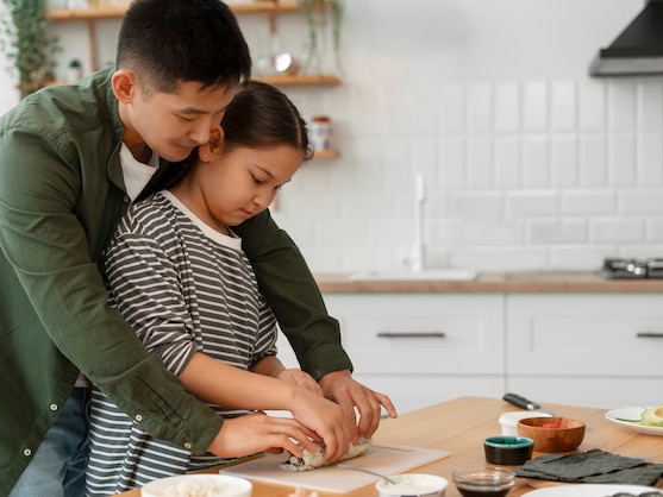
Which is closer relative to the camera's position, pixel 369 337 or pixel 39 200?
pixel 39 200

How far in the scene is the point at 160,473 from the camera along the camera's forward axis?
1.63 meters

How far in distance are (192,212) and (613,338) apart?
2.08 metres

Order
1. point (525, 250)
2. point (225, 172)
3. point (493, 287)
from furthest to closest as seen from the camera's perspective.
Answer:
point (525, 250)
point (493, 287)
point (225, 172)

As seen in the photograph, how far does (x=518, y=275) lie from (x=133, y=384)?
2654 millimetres

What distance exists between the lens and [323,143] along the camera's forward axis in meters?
4.14

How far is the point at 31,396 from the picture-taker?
1.69 meters

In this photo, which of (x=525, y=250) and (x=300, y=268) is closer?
(x=300, y=268)

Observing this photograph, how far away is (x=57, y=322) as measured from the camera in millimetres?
1510

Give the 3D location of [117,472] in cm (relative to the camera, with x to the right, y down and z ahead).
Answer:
(-35, 36, 167)

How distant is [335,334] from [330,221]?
7.49ft

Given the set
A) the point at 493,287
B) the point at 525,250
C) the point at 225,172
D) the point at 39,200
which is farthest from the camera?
the point at 525,250

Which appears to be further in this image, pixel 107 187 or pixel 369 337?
pixel 369 337

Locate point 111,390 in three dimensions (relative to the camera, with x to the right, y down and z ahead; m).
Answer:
(-0.32, 0.21, 1.50)

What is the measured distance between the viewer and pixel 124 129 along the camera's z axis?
1.73 m

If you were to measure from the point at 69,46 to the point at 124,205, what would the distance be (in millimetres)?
2950

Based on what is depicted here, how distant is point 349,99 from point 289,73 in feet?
0.93

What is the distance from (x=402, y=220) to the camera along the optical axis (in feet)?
13.9

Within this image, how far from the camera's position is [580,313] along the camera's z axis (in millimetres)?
3492

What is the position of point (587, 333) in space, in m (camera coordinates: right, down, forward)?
(0.86, 0.29, 3.49)

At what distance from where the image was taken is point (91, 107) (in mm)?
1698

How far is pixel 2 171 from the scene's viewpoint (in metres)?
1.56

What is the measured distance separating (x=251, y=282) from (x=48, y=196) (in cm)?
46
